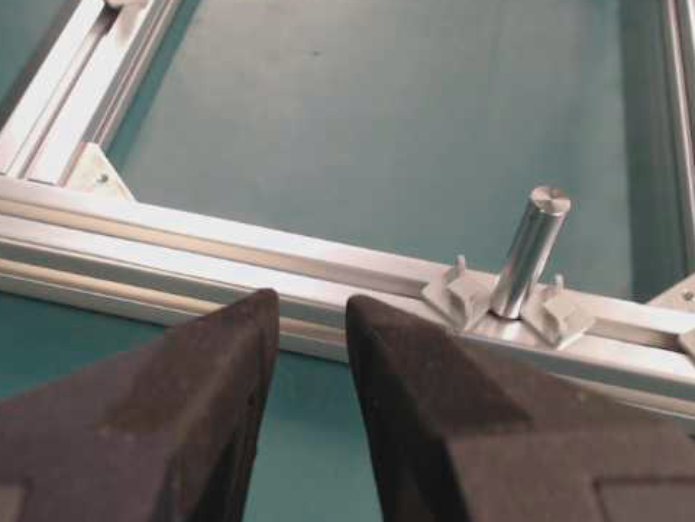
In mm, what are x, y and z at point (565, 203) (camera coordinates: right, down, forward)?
(64, -17, 277)

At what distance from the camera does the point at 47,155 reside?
1.108 ft

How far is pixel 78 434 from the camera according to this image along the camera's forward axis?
81 millimetres

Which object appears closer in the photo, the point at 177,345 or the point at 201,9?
the point at 177,345

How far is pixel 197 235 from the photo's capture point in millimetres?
321

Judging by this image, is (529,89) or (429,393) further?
(529,89)

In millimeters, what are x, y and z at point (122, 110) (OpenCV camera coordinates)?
(-96, -64, 389)

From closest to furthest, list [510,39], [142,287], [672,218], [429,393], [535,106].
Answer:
[429,393]
[142,287]
[672,218]
[535,106]
[510,39]

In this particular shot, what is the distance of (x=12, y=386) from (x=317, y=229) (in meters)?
0.13

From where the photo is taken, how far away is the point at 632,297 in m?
0.36

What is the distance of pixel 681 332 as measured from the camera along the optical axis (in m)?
0.32

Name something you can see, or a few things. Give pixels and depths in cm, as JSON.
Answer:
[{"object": "post", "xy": [529, 251], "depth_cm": 28.6}]

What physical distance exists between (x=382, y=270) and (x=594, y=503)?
9.75 inches

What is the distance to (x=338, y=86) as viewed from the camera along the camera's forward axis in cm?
42.9

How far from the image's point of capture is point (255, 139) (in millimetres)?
397

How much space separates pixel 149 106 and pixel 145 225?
101 millimetres

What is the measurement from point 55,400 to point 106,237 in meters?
0.23

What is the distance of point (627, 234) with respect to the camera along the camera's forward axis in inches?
15.28
